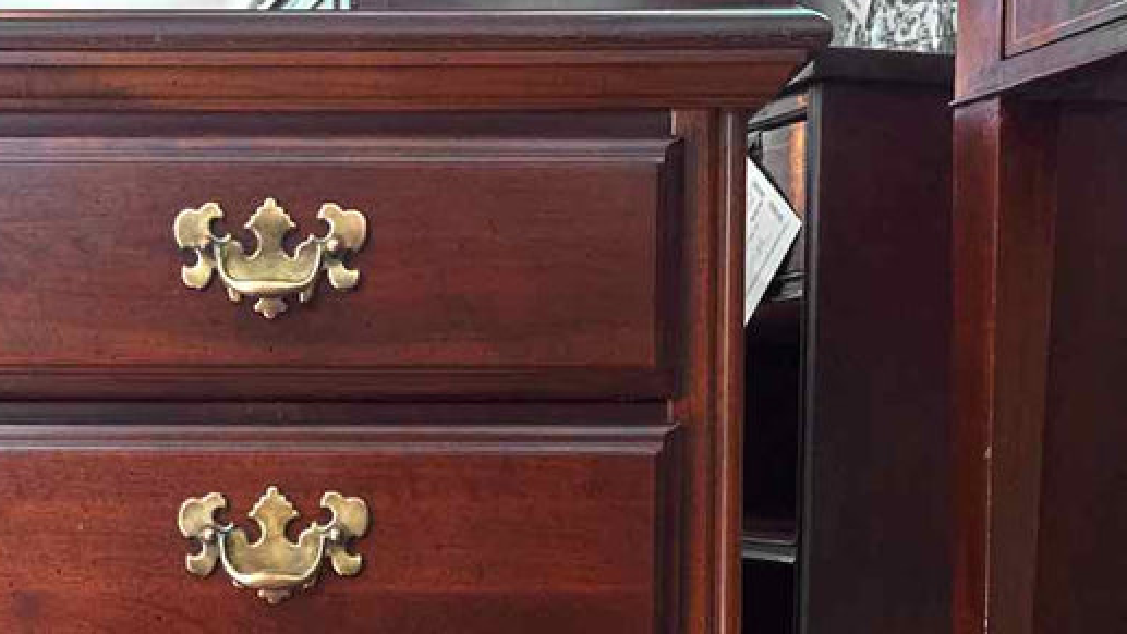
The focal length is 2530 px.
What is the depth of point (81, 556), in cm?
139.1
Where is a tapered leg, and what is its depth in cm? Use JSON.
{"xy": [997, 561], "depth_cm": 147.6}
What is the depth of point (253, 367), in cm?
138.4
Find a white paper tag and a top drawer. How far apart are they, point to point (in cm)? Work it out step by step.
White paper tag: pixel (766, 234), depth ≈ 178.3 cm
Top drawer: pixel (400, 325), depth ≈ 138.3 cm
Offset in the image plane ≈ 30.2 cm
Depth offset = 178.3 - 138.3 = 40.0 cm
Distance = √(offset in the image plane² + depth offset²) = √(30.2² + 40.0²) = 50.1 cm
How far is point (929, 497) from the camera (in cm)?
175.7
